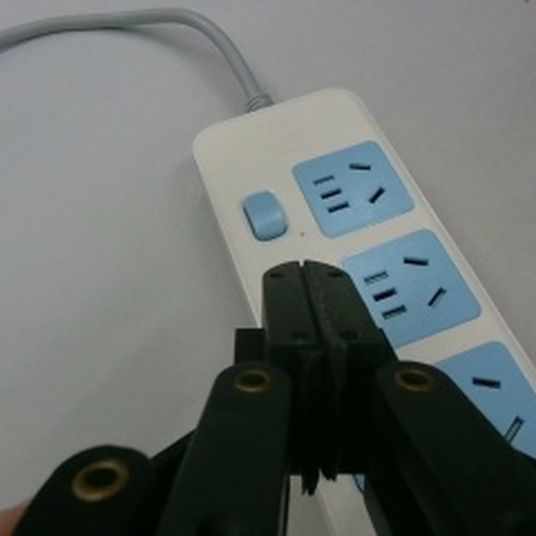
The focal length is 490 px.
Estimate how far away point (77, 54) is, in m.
0.265
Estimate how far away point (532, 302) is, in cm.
17.9
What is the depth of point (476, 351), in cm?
14.3
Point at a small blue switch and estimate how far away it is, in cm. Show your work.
Position in the image: (266, 217)
Edges: (248, 224), (280, 208)
Size in pixels = √((280 - 248)² + (224 - 208)²) = 36 px
Actual size ≈ 1.3 cm
Distance = focal length × actual size / size in pixels = 490 × 1.3 / 36 = 17.7 cm
